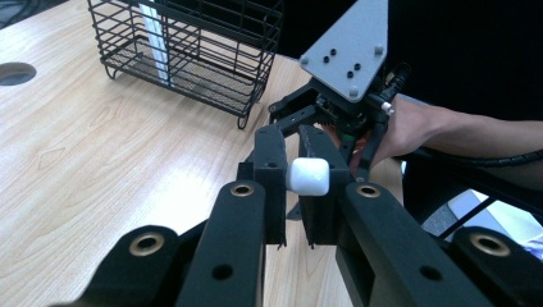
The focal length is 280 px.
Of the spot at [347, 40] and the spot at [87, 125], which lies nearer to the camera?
spot at [347, 40]
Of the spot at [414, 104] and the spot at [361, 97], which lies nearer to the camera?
spot at [361, 97]
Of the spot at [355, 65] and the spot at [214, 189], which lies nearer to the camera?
spot at [355, 65]
